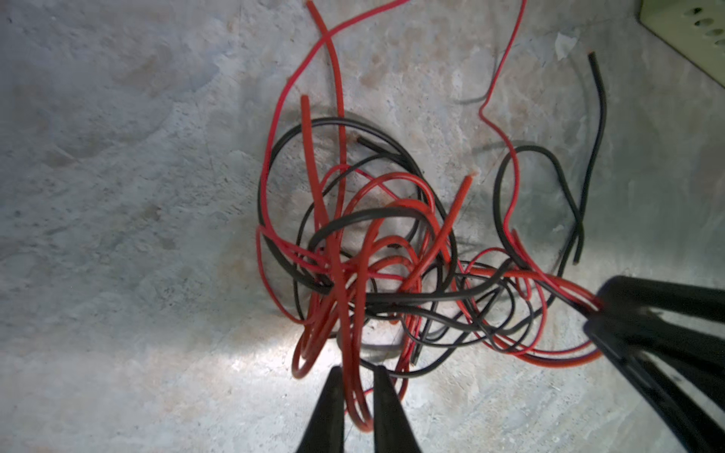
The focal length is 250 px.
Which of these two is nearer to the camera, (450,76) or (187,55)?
(187,55)

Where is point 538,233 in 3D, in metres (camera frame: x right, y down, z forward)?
(0.125, 0.000, 0.174)

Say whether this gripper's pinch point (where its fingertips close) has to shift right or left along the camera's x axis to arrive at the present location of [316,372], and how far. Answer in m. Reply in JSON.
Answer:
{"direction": "left", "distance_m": 0.021}

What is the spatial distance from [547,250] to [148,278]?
233 millimetres

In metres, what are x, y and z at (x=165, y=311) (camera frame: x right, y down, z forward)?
(-0.084, 0.032, 0.112)

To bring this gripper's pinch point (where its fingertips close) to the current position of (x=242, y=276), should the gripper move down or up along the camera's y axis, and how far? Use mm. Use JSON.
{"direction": "up", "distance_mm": 32}

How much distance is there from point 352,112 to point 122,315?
0.133m

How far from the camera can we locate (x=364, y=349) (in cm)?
14.2

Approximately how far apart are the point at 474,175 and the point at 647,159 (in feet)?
0.549

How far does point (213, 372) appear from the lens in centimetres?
12.0

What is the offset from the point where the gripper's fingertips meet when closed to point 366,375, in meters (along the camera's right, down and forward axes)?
(0.006, 0.024, 0.050)

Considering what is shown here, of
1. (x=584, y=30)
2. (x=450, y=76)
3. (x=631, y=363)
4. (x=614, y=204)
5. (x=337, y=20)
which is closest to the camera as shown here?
(x=631, y=363)

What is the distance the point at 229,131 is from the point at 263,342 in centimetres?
9.4

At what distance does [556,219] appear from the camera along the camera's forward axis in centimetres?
17.8

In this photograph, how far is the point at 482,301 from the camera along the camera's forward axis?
0.163 m

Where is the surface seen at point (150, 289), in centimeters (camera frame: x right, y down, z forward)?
(-8.8, 2.3, 10.9)

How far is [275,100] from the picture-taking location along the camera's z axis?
4.60 inches

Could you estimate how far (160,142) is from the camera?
105 millimetres

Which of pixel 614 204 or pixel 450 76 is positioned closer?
pixel 450 76

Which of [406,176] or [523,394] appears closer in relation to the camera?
[406,176]

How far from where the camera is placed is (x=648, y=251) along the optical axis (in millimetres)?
214

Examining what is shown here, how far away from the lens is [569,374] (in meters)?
0.198

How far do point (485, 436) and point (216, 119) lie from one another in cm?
24.4

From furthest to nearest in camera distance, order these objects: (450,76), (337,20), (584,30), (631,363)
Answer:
(584,30) → (450,76) → (337,20) → (631,363)

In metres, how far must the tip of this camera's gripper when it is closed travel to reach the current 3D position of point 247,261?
0.068

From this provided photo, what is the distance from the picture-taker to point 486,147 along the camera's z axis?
0.506 ft

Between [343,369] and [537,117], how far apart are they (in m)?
0.184
